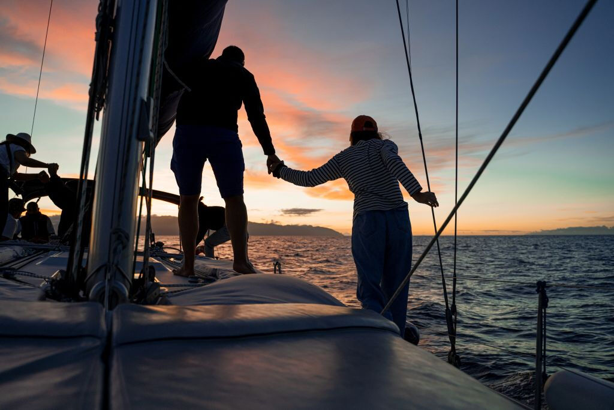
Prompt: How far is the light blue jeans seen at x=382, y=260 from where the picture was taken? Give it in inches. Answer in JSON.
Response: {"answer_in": 150.2}

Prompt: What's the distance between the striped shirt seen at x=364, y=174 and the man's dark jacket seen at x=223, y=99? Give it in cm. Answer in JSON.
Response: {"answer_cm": 121.2}

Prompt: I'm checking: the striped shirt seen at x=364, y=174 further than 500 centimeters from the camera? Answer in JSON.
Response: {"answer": false}

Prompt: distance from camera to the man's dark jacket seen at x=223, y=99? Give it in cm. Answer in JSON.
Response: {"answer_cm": 366.4}

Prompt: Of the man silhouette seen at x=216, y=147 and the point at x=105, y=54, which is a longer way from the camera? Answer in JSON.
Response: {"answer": "man silhouette seen at x=216, y=147"}

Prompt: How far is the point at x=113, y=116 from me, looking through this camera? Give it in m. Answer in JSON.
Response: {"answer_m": 2.299}

